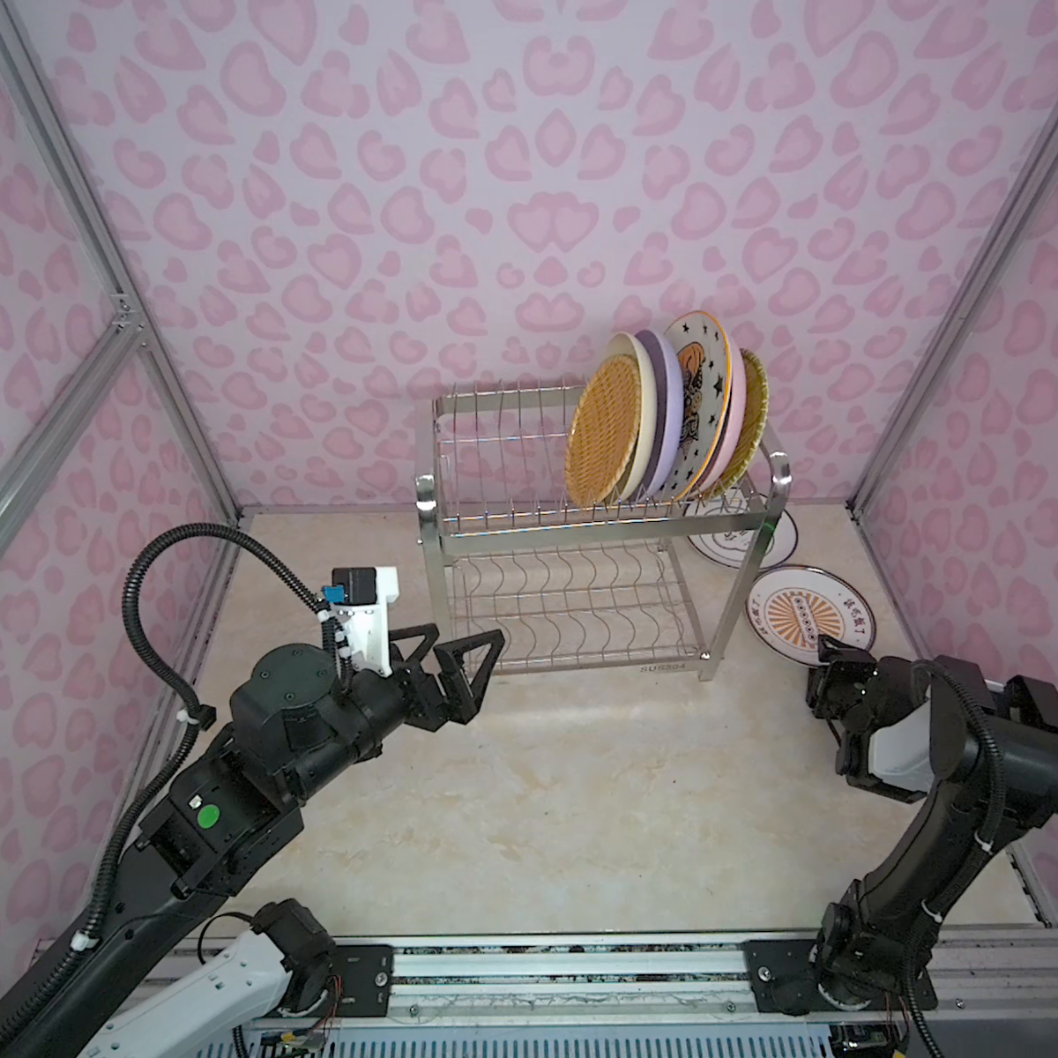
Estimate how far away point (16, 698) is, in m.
0.753
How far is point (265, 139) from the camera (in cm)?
80.7
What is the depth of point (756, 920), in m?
0.795
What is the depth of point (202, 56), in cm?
74.5
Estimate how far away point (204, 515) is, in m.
1.192
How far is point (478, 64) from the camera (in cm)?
76.1
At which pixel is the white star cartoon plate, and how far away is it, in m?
(701, 341), 0.742 m
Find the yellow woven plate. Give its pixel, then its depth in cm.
(758, 419), 70.0 cm
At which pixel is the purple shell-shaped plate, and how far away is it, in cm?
(670, 391), 67.6 cm
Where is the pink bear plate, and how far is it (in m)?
(736, 426), 0.680 m
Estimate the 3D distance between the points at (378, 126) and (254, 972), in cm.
93.3
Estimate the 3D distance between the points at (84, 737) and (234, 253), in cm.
68.0
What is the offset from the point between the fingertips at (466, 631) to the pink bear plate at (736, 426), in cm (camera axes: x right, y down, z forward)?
27.4, -20.6, 5.2
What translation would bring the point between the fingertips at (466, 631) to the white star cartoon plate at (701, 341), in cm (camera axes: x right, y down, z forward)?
25.6, -31.5, 11.4
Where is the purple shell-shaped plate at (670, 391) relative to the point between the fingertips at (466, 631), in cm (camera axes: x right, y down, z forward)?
20.5, -24.1, 4.8
